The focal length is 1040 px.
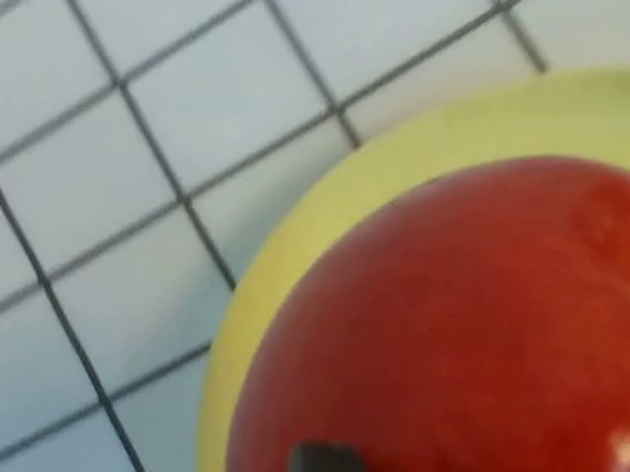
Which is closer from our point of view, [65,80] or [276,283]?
[276,283]

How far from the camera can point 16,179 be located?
307 millimetres

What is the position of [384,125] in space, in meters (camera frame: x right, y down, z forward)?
(0.018, -0.029, 0.279)

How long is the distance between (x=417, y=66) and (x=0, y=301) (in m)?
0.137

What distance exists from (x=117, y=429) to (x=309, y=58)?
11.6 cm

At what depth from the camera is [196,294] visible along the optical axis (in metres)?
0.289

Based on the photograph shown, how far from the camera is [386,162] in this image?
267 mm

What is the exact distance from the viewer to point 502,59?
274mm

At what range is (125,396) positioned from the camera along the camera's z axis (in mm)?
292

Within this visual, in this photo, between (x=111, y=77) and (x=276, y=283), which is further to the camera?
(x=111, y=77)

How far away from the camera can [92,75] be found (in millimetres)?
304

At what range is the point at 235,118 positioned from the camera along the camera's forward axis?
292 mm

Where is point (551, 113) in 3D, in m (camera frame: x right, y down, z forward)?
(0.055, -0.028, 0.257)

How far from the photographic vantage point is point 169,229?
294 millimetres

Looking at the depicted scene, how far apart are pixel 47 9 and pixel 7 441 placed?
0.421ft

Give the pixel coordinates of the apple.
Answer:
(535, 380)

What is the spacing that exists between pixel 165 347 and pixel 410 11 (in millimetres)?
112
